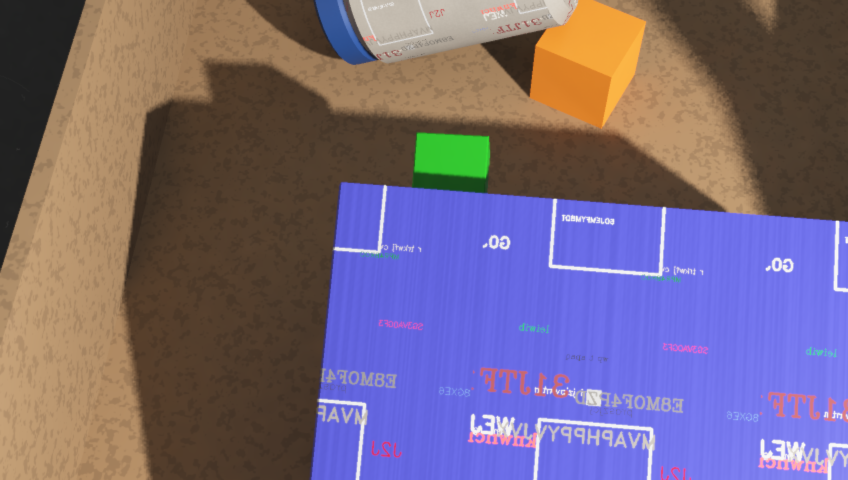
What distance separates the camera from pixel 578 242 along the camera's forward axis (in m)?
0.47

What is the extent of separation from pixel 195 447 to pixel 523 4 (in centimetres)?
24.5

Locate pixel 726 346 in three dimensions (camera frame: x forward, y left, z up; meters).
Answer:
(0.460, -0.108, -0.038)

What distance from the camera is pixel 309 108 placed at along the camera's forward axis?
64.4 cm

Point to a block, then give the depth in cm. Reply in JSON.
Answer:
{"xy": [451, 162], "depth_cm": 50.4}

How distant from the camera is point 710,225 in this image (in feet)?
1.54

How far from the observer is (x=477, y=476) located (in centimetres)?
45.5

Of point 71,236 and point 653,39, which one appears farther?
point 653,39

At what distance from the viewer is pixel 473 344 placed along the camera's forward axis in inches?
18.24

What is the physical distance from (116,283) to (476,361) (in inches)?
7.65

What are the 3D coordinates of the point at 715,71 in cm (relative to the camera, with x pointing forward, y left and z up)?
(65.8, -14.9, 8.6)

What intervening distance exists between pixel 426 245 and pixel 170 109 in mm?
226

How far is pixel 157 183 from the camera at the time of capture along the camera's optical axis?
620mm

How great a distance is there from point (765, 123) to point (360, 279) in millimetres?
268

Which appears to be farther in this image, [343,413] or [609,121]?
[609,121]

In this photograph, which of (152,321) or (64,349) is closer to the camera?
(64,349)

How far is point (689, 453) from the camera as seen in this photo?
0.45 m

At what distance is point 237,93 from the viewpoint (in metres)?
0.65
